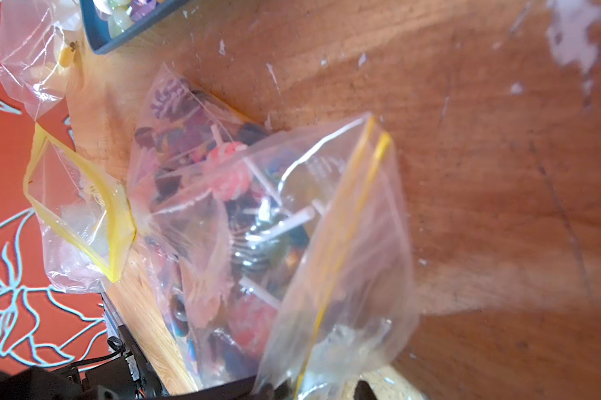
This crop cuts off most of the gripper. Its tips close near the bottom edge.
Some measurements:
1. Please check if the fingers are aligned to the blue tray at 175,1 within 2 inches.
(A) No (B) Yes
A
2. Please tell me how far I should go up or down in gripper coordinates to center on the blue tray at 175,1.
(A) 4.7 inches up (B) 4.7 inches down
A
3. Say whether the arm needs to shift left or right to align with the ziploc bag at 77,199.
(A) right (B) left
B
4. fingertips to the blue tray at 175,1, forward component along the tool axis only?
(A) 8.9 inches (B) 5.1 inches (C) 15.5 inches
B
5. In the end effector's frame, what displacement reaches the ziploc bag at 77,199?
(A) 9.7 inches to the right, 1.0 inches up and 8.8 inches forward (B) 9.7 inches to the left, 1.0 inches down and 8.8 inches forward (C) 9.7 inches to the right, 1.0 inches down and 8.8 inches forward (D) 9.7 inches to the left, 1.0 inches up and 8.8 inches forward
B
